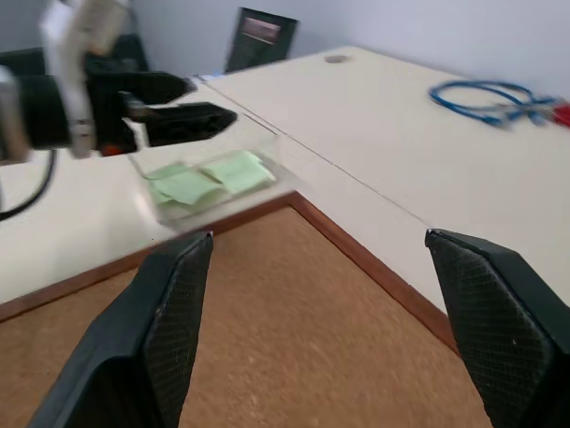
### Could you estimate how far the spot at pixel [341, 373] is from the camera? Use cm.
Roughly 21.9 centimeters.

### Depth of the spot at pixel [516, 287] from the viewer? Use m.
Somewhere near 0.067 meters.

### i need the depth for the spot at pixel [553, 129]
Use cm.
48.3 centimeters from the camera.

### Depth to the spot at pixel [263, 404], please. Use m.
Close to 0.206 meters.

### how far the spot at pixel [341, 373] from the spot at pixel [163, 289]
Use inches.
~7.1 inches

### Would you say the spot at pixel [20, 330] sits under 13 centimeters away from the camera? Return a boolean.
false

